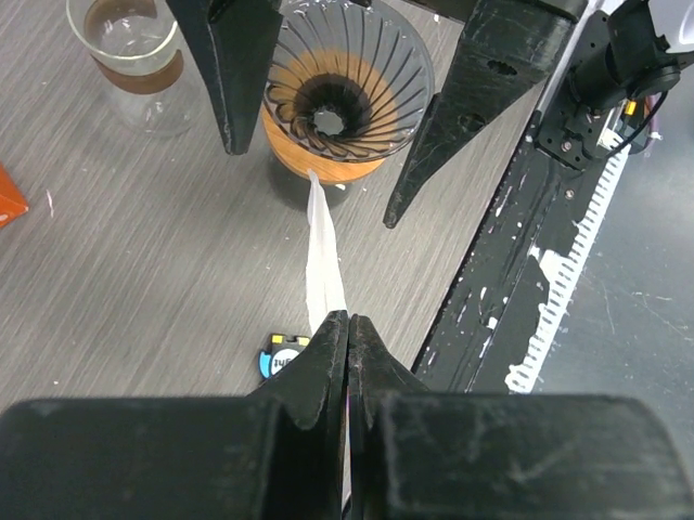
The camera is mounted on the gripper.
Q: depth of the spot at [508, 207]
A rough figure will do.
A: 0.52 m
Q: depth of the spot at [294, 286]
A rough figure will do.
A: 0.46 m
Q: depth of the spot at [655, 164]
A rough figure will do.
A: 0.56 m
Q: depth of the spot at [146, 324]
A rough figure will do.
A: 0.43 m
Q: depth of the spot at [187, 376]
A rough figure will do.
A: 0.43 m
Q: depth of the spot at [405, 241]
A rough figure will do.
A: 0.49 m
